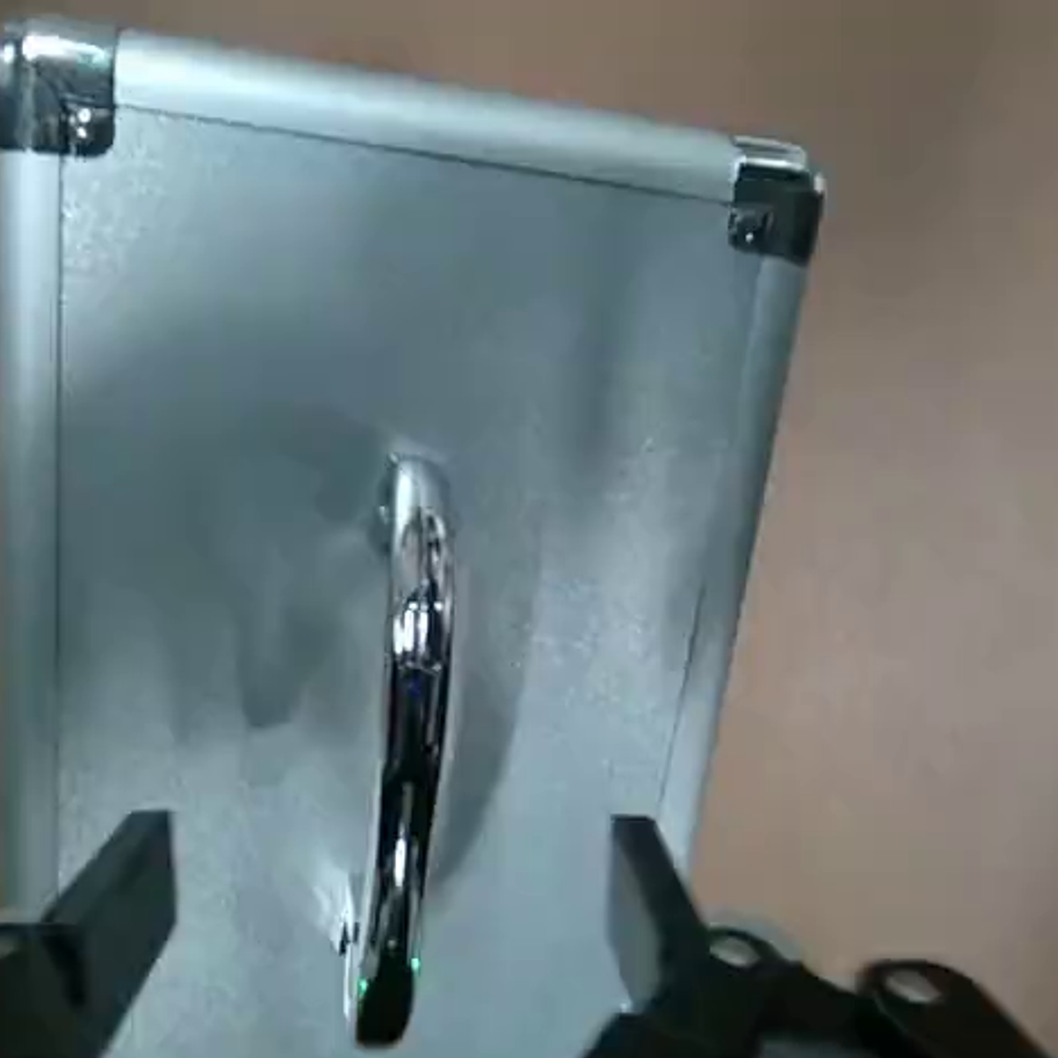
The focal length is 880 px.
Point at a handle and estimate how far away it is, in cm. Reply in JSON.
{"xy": [417, 496], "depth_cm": 15.5}
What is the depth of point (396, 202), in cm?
15.6
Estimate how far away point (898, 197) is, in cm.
33.2
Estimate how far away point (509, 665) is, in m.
0.183
